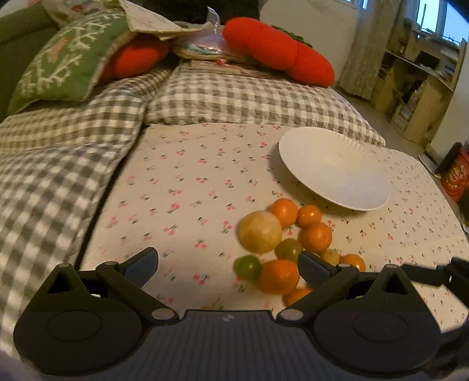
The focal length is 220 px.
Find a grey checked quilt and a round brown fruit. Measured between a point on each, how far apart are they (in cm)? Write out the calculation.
Grey checked quilt: pixel (194, 95), depth ≈ 39.9 cm
Round brown fruit: pixel (259, 232), depth ≈ 23.5 cm
Gap in the image plane ≈ 26.4 cm
Depth gap = 39.9 - 23.5 = 16.4 cm
Straight-line distance = sqrt(gap in the image plane^2 + depth gap^2) = sqrt(26.4^2 + 16.4^2) = 31.1 cm
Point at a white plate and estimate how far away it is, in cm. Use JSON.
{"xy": [333, 164], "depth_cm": 37.1}
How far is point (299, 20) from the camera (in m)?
1.524
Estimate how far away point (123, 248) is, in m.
0.238
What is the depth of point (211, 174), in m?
0.335
